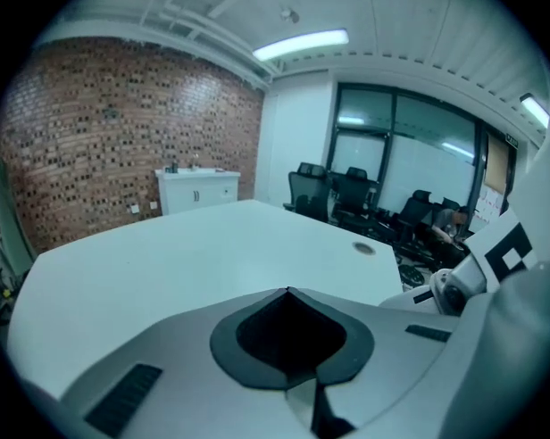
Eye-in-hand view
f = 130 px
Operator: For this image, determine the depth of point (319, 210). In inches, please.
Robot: Roughly 56.6 in from the viewpoint.
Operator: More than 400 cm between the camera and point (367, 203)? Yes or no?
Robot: no
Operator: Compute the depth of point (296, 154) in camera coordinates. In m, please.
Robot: Approximately 2.107 m.
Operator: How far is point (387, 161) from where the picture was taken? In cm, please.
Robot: The depth is 155.8 cm.
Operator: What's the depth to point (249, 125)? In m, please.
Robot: Depth: 2.184 m.
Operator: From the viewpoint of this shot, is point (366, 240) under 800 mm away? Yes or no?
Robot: yes
